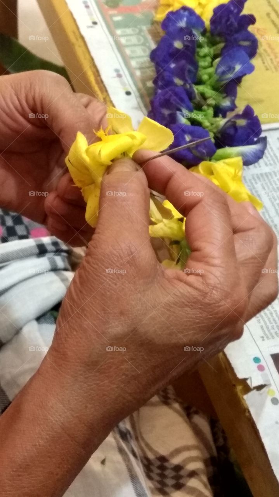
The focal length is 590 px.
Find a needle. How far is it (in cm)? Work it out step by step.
Position in the image: (176, 149)
Endpoints: (137, 163), (210, 138)
Size in pixels = sqrt((210 - 137)^2 + (163 - 138)^2) = 77 px
Actual size: about 3.9 cm
Distance from the camera = focal length * actual size / size in pixels = 590 * 3.9 / 77 = 29.9 cm
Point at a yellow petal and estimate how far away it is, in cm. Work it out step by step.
Position in the image: (79, 161)
Endpoints: (77, 132), (80, 187)
Size in pixels = sqrt((80 - 77)^2 + (187 - 132)^2) = 55 px
Actual size: about 2.8 cm
Distance from the camera = focal length * actual size / size in pixels = 590 * 2.8 / 55 = 30.0 cm
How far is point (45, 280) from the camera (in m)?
0.38
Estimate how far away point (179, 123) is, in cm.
40.3
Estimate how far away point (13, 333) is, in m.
0.35
